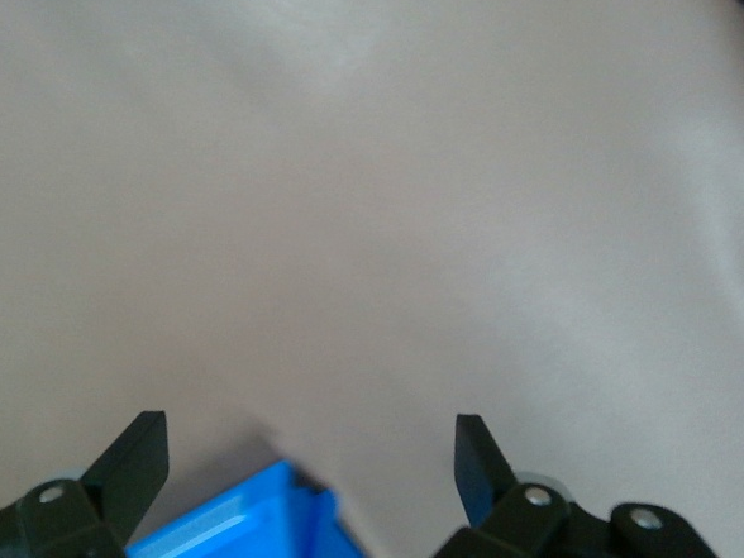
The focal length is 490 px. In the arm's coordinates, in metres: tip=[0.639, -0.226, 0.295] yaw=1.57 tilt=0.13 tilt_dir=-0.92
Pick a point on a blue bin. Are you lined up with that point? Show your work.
Blue bin: pixel (247, 510)
Where the gripper would land: (366, 270)
Gap right in the picture ≈ -0.109 m
Gap up in the picture ≈ -0.213 m
Picture right, in the arm's axes = (cos(yaw), sin(yaw)) = (cos(1.57), sin(1.57)) = (0.001, 1.000)
Picture up, in the arm's axes = (-sin(yaw), cos(yaw)) = (-1.000, 0.001)
Move = gap right · picture right + gap up · picture up = -0.109 · (0.001, 1.000) + (-0.213) · (-1.000, 0.001) = (0.213, -0.109) m
New position = tip + move = (0.639, -0.226) + (0.213, -0.109) = (0.852, -0.335) m
Distance to move = √(0.213² + (-0.109)²) = 0.239 m
Lined up (within 0.02 m)? 0.239 ≥ 0.02, so no
